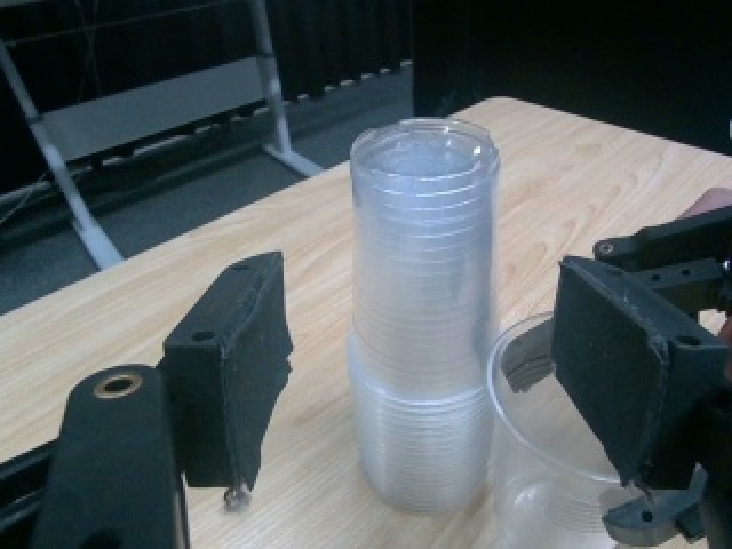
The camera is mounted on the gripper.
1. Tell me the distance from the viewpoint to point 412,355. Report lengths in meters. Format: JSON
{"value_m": 0.19}
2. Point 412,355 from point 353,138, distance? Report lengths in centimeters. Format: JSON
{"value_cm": 196}
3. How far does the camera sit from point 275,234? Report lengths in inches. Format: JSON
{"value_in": 18}
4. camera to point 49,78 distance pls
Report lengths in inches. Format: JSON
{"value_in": 64}
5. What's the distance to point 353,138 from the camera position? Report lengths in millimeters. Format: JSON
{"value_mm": 2056}
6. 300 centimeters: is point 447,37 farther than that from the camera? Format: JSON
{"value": false}
